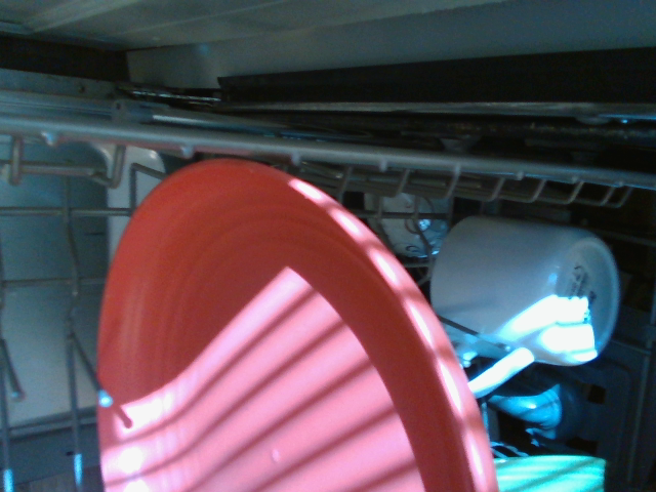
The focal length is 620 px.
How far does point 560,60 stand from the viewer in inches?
12.45

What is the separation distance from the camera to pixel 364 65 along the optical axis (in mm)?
424

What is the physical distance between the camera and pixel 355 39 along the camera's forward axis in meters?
0.411

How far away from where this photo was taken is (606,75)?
299 mm

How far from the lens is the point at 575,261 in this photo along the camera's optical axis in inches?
15.05

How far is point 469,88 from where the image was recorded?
35.9 centimetres

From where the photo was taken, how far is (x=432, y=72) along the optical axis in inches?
14.95

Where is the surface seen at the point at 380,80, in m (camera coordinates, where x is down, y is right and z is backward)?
(-0.106, 0.034, -0.415)

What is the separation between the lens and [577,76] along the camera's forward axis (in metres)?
0.310

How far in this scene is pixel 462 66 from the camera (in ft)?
1.186
